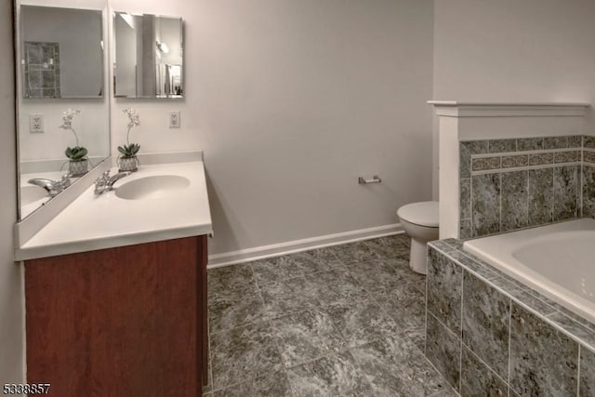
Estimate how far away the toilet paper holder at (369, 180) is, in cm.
279.5
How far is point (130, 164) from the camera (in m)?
1.948
